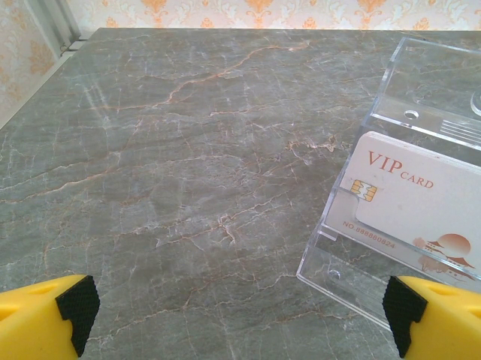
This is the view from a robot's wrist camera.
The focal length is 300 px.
For lining up with the pale credit card, which lateral direction is correct for the gripper? Answer in JSON.
Answer:
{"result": "right"}
Would the fingertips undershoot the pale credit card if the gripper advanced 0.11 meters? Answer in JSON.
Answer:
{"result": false}
Does the pale credit card appear to the left or to the right of the card holder at (333,265) in the frame? Answer in JSON.
Answer:
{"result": "right"}
